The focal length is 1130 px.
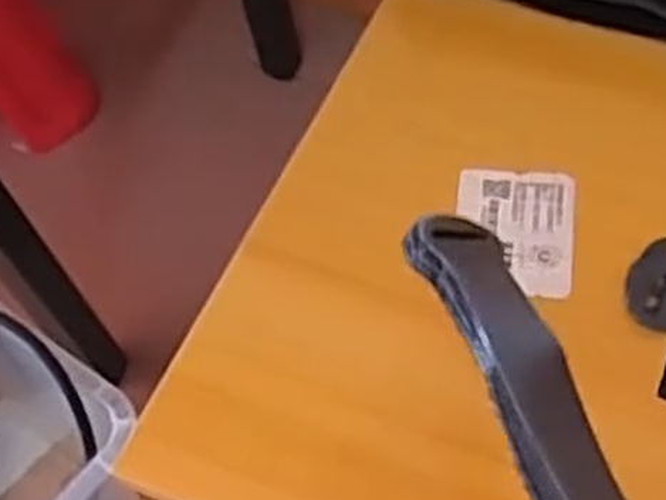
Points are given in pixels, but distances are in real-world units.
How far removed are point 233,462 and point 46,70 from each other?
0.781 m

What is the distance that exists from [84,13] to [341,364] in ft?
2.522

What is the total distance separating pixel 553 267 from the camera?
458mm

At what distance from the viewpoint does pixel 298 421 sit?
1.468ft

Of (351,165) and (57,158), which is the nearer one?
(351,165)

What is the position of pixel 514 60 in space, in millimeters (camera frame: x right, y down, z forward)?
(85, -89, 528)

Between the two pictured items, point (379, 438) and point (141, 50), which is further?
point (141, 50)

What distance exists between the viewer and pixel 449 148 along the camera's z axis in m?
0.510

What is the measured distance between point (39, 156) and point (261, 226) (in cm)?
73.1

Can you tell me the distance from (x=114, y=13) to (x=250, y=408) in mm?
783

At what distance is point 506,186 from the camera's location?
0.479m

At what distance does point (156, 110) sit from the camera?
3.951ft

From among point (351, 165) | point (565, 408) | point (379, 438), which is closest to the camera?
point (565, 408)

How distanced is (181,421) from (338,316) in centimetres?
7.5

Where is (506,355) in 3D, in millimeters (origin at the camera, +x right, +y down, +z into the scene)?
(49, 30, 319)

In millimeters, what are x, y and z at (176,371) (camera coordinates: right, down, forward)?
(-59, 47, 454)

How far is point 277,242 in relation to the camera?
47.9 cm

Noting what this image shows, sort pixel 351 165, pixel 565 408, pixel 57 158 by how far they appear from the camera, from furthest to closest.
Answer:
pixel 57 158
pixel 351 165
pixel 565 408

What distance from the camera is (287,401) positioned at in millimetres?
451

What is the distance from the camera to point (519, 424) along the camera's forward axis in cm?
31.1

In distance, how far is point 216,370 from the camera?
45.3cm

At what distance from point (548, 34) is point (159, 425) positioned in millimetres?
254

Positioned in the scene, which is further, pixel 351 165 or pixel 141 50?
pixel 141 50
